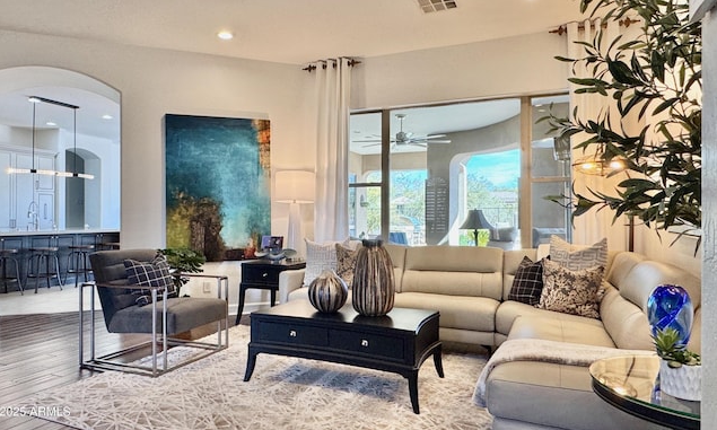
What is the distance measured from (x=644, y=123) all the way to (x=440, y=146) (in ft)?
6.70

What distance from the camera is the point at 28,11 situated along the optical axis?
4275 millimetres

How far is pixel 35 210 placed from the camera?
9782 mm

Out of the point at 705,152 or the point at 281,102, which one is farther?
the point at 281,102

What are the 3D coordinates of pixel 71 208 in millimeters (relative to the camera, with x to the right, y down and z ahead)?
(-6722, -161, 10867)

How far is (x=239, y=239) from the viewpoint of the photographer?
5.54m

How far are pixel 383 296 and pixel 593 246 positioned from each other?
1827mm

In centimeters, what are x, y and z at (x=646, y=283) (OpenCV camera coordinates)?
(169, 40, 272)

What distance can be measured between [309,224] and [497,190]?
229 centimetres

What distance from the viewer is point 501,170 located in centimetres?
508

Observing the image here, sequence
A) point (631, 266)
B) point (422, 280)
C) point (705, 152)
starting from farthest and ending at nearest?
point (422, 280)
point (631, 266)
point (705, 152)

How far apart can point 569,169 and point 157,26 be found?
173 inches

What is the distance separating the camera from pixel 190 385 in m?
3.10

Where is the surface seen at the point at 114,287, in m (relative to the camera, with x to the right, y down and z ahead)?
(-1.76, 0.52, 3.34)

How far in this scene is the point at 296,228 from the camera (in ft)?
17.9

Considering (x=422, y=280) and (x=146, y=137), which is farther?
(x=146, y=137)

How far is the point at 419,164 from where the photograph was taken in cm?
553

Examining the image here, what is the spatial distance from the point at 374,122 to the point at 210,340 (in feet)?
10.2

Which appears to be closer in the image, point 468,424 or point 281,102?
point 468,424

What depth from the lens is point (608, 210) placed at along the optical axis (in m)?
4.40

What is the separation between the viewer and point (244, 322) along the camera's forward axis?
5.05 metres

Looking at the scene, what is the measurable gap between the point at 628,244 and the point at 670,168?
3.57m

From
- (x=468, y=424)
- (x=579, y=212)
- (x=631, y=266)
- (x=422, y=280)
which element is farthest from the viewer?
(x=422, y=280)
